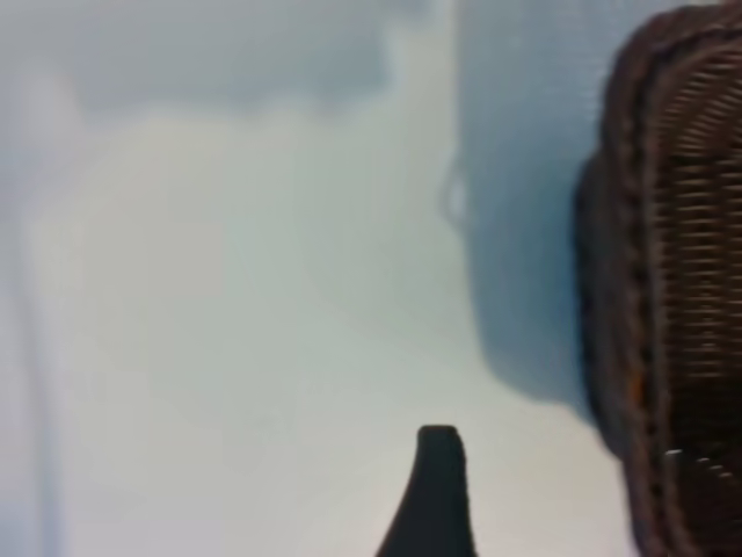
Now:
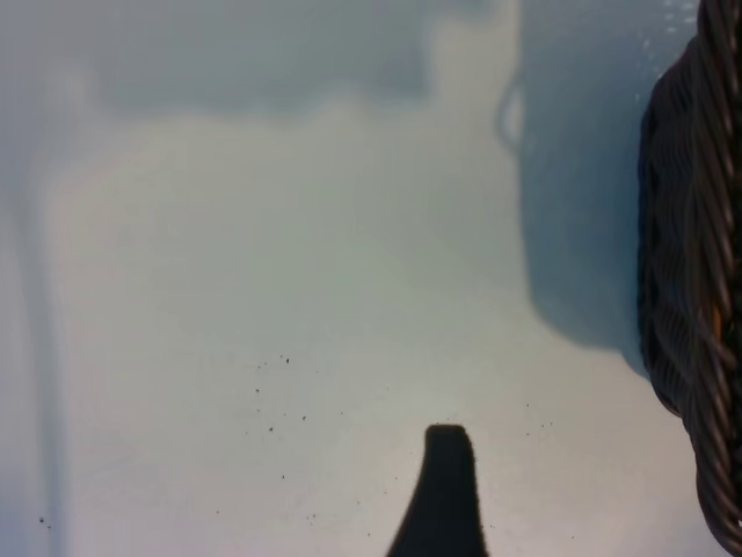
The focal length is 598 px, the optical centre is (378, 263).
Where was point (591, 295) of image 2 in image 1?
[537, 352]
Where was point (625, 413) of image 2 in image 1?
[575, 462]
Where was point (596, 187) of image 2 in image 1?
[535, 253]
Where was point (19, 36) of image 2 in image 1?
out of view
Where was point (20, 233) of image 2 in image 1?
out of view
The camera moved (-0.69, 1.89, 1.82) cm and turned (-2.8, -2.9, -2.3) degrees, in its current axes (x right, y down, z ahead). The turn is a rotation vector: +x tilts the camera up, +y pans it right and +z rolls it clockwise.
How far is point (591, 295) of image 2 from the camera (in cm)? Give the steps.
In image 1: (537, 352)
Lens distortion: small
Corrected for the turn = (537, 352) rotated by (2.8, 2.9, 2.3) degrees = (566, 330)
Disparity in y = 330 - 295 = 35 px
Pixels from centre = 330 - 263 = 67 px
Depth = (focal length * move down - pixels from centre * move ahead) / disparity = (598 * 1.89 - 67 * 1.82) / 35 = (1130.22 - 121.94) / 35 = 1008.28 / 35 = 28.8 cm
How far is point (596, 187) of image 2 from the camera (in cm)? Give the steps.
In image 1: (535, 253)
Lens distortion: small
Corrected for the turn = (535, 253) rotated by (2.8, 2.9, 2.3) degrees = (569, 230)
Disparity in y = 230 - 187 = 43 px
Pixels from centre = 230 - 263 = -33 px
Depth = (focal length * move down - pixels from centre * move ahead) / disparity = (598 * 1.89 - (-33) * 1.82) / 43 = (1130.22 - (-60.06)) / 43 = 1190.28 / 43 = 27.7 cm
